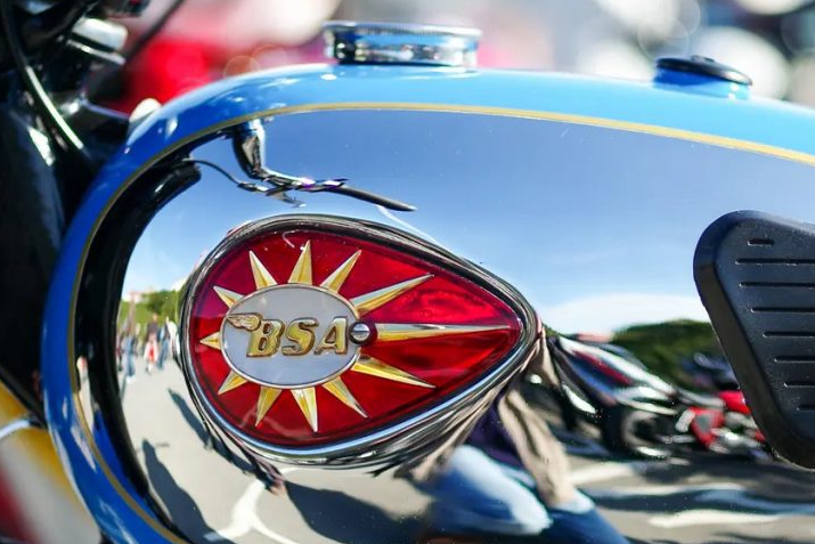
At what distance from the camera does the chrome badge surround appear in meters?
=> 1.089 m.
depth from camera for the chrome fuel cap
Measure in meters.
=> 1.185 m.
Quick one: depth of the bsa badge at pixel (x=342, y=333) in meters?
=> 1.087 m.
What's the camera's distance to point (x=59, y=284) in meters?
=> 1.144 m.
how far apart the chrome badge surround at pixel (x=274, y=292) and the bsa badge at pixel (x=342, y=333)
Measure in meters.
=> 0.034 m.
What's the camera's distance to point (x=565, y=264) in meters?
=> 1.080 m.
Distance of point (x=46, y=152) from the lens in meters?
=> 1.187 m.
For this image, determine the depth of point (x=510, y=350). Measure in meters.
=> 1.081 m.
